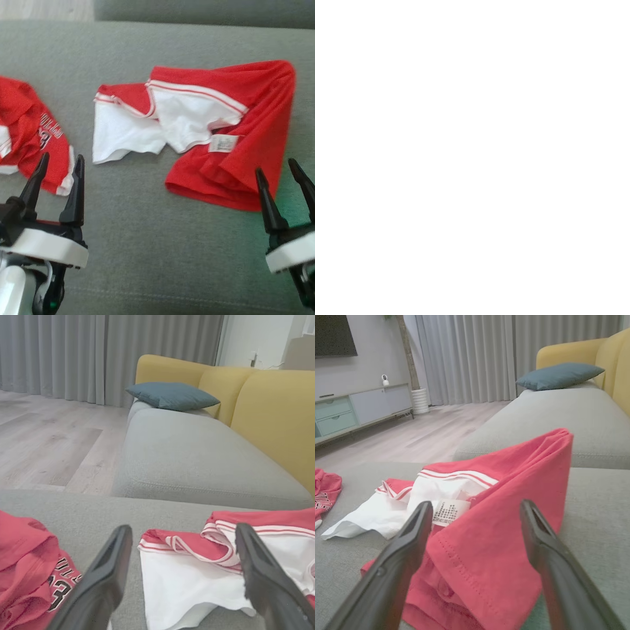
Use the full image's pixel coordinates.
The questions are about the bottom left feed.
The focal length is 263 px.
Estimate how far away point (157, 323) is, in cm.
312.9
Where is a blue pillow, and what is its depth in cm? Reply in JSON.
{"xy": [172, 395], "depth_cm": 162.5}
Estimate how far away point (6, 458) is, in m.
1.42
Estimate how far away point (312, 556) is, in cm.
29.7
